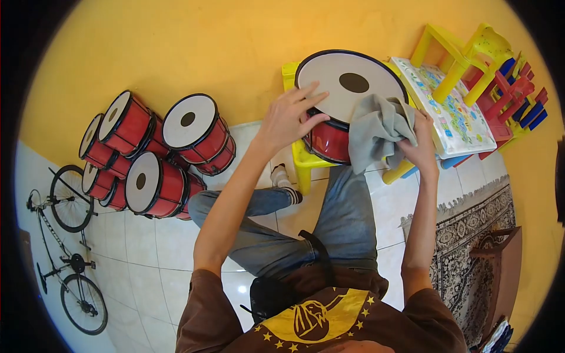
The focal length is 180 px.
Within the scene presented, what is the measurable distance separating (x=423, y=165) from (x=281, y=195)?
552 millimetres

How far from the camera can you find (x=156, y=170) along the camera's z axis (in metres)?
0.53

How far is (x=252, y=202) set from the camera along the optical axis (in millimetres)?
651

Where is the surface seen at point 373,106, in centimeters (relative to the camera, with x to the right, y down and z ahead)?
(15.2, -14.1, 29.8)

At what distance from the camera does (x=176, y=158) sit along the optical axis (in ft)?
2.63

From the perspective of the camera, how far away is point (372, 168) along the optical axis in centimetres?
85.9

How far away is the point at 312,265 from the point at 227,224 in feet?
0.78

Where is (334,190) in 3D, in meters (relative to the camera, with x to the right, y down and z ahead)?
(0.143, 0.033, 0.610)

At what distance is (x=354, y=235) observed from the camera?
0.47 m

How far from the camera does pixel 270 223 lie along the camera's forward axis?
2.722 ft

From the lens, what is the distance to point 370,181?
0.88 meters

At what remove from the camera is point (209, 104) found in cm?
62.1

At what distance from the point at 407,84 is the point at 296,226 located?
84.1 centimetres

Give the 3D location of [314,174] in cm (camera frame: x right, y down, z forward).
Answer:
(10.3, -3.0, 85.5)

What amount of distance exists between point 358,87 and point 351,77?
0.03 meters

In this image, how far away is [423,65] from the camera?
0.55 m
